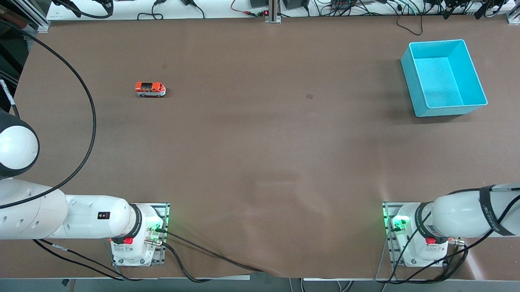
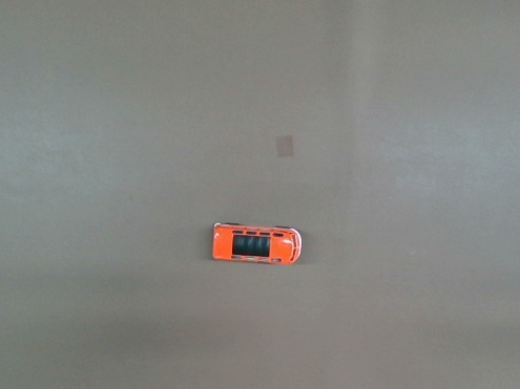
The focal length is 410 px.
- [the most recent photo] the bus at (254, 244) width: 4.8 centimeters
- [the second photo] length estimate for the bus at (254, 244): 11.7 centimeters
